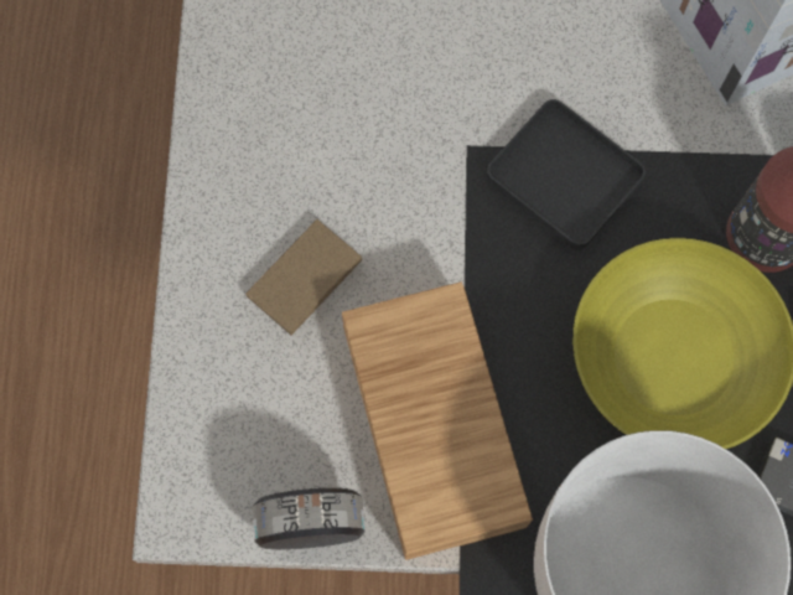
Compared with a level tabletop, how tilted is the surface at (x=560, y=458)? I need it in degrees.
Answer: 0 degrees
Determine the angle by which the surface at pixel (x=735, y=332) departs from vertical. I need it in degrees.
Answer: 56 degrees
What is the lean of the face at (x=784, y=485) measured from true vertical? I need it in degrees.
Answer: 90 degrees
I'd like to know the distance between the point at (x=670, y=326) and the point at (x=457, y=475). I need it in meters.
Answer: 0.228 m
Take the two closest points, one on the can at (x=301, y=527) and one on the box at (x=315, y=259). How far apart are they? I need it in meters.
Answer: 0.141 m
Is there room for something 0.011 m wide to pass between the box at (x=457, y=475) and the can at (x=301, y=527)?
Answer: yep
